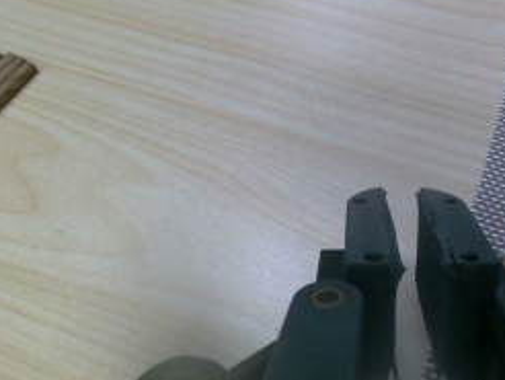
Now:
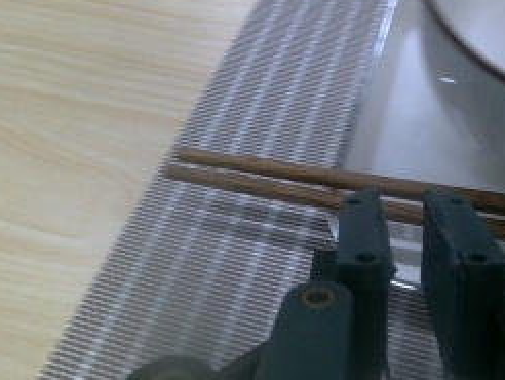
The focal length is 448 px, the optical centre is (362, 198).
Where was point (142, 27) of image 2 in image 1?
[379, 41]
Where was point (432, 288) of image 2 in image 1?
on the gripper
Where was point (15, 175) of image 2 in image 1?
[251, 247]
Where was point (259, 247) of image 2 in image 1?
out of view
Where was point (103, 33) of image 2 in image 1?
[329, 45]
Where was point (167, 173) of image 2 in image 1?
hidden
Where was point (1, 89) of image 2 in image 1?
[211, 114]
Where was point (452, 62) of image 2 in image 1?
out of view
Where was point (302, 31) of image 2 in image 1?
out of view
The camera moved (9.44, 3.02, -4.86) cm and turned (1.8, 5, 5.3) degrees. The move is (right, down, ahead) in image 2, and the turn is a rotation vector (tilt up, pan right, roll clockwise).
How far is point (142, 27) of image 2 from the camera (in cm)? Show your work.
In image 1: (379, 41)
Lens distortion: small
With the camera's turn undone = (379, 41) rotated by (-1.8, -5, -5.3) degrees = (326, 57)
Shift in x = 326 - 142 = 184 px
Pixels from centre = 326 - 362 = -36 px
Depth = (focal length * move right - pixels from centre * move ahead) / shift = (448 * 9.44 - (-36) * (-4.86)) / 184 = (4229.12 - 174.96) / 184 = 4054.16 / 184 = 22.0 cm
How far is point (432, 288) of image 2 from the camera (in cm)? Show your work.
In image 1: it moves with the camera, so can't triangulate
Depth by eye ≈ 8.8 cm
